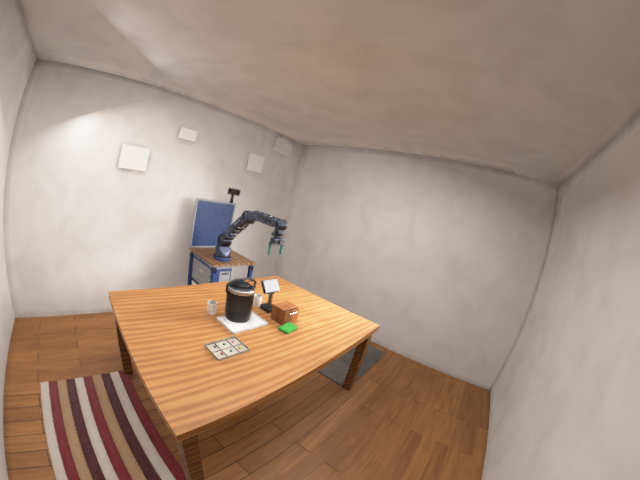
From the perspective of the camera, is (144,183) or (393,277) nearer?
(144,183)

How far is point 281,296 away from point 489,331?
7.820 feet

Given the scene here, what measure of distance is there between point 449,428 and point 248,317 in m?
2.06

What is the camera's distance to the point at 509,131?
4.610 feet

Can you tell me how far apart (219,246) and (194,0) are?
2.21 meters

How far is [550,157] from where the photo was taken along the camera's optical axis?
4.671 ft

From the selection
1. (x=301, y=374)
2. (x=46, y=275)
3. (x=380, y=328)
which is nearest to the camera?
(x=301, y=374)

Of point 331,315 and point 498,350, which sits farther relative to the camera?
point 498,350

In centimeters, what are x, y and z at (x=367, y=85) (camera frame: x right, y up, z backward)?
(33.7, 109.5, -153.3)

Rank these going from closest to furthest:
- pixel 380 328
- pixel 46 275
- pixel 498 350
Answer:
pixel 46 275, pixel 498 350, pixel 380 328

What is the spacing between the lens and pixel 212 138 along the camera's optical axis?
269.7cm

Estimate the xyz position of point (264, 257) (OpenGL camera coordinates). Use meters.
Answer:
(-0.891, -0.281, -3.969)

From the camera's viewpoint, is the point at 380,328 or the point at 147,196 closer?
the point at 147,196

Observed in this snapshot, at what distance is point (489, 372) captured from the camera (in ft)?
7.42

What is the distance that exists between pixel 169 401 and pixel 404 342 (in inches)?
112.50

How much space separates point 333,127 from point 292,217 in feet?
5.79

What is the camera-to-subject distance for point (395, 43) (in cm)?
97.1

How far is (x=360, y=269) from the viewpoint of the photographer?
132.32 inches

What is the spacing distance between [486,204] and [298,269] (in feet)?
9.44

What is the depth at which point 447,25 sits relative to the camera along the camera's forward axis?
70.6 cm

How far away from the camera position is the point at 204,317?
5.003 feet

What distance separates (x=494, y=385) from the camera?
216.9 centimetres

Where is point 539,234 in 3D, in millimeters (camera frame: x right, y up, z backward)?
(2416, 61, -2031)
